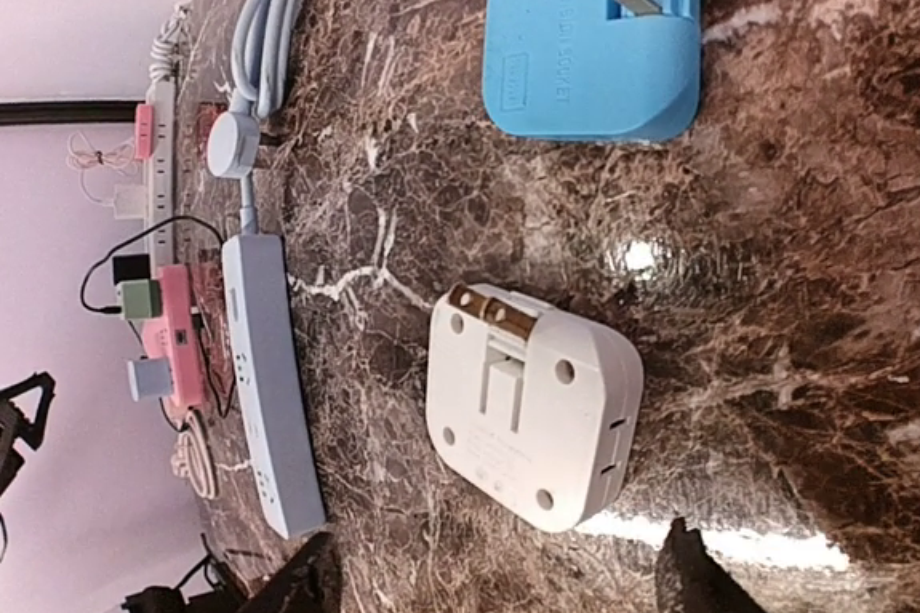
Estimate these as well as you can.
**One person says the white power strip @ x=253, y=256 is left of the plug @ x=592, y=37 in the camera view; another says right. Which word did the mistaken person use: left or right?**
right

**Would the white power strip need a longer hook than the plug to pull it in to the camera?**
yes

**If the arm on the image's left takes whichever of the two is further left, which does it take, the plug or the white power strip?**
the white power strip

**If a ripple spread out evenly in all directions from the camera, which object would it pass second, the plug or the white power strip?**
the white power strip

